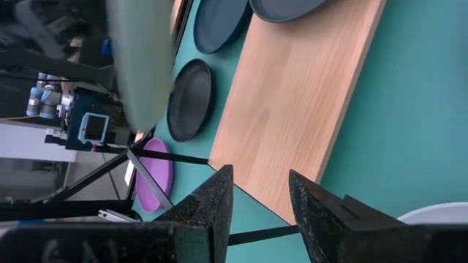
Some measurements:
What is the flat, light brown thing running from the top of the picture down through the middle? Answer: A wooden board
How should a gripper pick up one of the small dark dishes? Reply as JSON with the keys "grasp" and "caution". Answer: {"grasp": "pinch the rim with one finger inside and one outside", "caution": "keep it level in case it holds anything"}
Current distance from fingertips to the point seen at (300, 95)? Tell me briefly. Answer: 20.8 cm from the fingertips.
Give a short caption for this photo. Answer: Robot gripper over a green table
